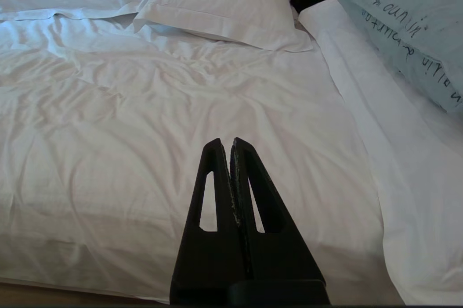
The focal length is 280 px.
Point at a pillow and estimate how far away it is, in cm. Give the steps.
Position in the image: (252, 22)
Opposite edges: (138, 14), (294, 26)
Apparent size = sqrt((294 - 138)**2 + (26 - 14)**2) = 156 px
Actual size ~ 42.4 cm
Depth = focal length * actual size / apparent size = 280 * 42.4 / 156 = 76.1 cm
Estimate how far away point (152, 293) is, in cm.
50.6
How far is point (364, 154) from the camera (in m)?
0.47
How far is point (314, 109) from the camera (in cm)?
55.3
